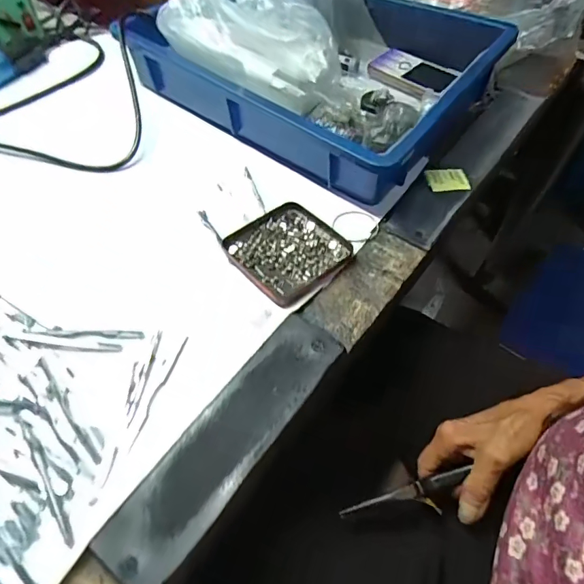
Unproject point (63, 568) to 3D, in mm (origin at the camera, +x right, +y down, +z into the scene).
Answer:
(-139, 168, 259)

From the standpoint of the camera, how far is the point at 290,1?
0.48 metres

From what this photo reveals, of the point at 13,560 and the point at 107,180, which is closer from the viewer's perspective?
the point at 13,560

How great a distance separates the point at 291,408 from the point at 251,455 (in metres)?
0.04

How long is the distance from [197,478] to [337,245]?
242mm

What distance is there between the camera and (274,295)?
0.38m

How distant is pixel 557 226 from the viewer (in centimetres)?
136.2

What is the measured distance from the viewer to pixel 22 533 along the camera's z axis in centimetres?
27.3

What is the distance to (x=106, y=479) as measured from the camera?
291 mm

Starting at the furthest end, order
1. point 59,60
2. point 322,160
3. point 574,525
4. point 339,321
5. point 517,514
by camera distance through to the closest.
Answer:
point 59,60 > point 322,160 > point 339,321 > point 517,514 > point 574,525

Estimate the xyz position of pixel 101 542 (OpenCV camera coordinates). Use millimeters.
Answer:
(-119, 156, 266)

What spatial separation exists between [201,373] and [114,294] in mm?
119

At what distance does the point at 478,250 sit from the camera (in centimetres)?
140.4

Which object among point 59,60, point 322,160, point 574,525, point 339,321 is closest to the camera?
point 574,525

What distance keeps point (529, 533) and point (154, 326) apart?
0.32m

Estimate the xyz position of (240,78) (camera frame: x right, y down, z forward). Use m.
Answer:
(-0.057, -0.238, 0.476)

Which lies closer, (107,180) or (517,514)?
(517,514)

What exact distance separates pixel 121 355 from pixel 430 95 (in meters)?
0.47

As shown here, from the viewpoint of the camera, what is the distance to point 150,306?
1.253 feet

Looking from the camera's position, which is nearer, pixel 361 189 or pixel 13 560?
pixel 13 560

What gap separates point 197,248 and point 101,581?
273 mm

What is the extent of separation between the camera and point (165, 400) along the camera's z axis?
326mm

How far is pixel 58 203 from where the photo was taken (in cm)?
47.2
